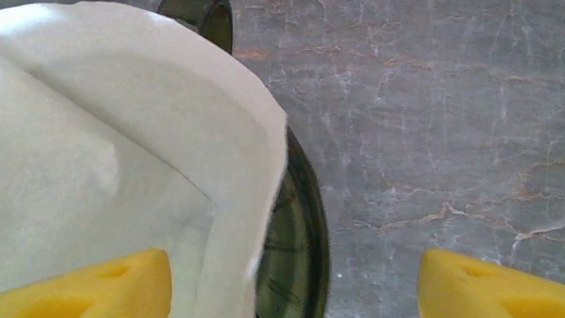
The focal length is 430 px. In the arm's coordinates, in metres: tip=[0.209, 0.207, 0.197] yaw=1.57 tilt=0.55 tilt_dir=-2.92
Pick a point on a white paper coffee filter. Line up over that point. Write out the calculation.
White paper coffee filter: at (82, 135)
Spot straight below the gripper: (331, 186)
Error right in the image ≈ -0.057 m
Error up in the image ≈ 0.030 m
Image right, in the arm's axes = (cos(yaw), sin(yaw)) = (cos(1.57), sin(1.57)) = (0.001, 1.000)
Image up, in the arm's axes = (-sin(yaw), cos(yaw)) = (-1.000, 0.001)
Move = error right · image right + error up · image up = -0.057 · (0.001, 1.000) + 0.030 · (-1.000, 0.001) = (-0.030, -0.057) m
Target = tip + move = (0.209, 0.207) + (-0.030, -0.057) = (0.179, 0.150) m
Length of the move = √((-0.030)² + (-0.057)²) = 0.064 m
Lined up before the move (within 0.02 m)? 0.064 ≥ 0.02, so no
